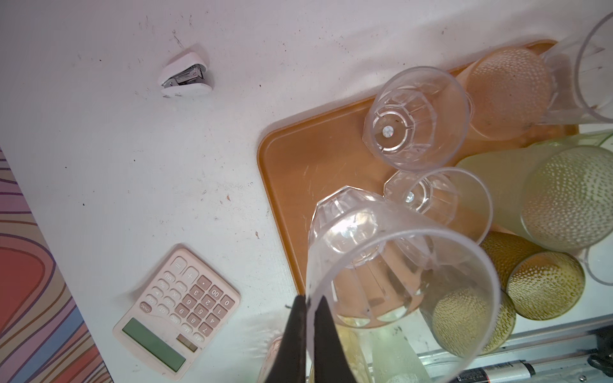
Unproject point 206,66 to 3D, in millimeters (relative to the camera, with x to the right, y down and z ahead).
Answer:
(-130, -147, 276)

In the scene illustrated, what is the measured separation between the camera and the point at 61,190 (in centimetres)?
31.7

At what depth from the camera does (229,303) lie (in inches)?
12.37

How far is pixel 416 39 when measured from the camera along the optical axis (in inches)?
10.10

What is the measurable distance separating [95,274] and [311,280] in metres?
0.423

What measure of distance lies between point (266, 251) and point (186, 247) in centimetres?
12.0

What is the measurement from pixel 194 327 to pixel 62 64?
384 mm

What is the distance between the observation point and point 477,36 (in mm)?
252

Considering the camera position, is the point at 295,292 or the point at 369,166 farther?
the point at 295,292

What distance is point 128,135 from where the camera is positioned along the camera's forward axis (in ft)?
0.975

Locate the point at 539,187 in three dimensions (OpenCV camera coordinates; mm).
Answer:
(179, -1, 166)

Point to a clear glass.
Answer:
[397, 265]

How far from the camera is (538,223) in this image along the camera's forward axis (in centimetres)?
17.0

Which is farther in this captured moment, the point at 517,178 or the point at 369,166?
the point at 369,166

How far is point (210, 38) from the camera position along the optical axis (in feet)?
0.887

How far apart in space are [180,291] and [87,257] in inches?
6.44

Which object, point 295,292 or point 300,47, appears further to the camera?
point 295,292

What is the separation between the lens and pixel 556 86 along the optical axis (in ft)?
0.637
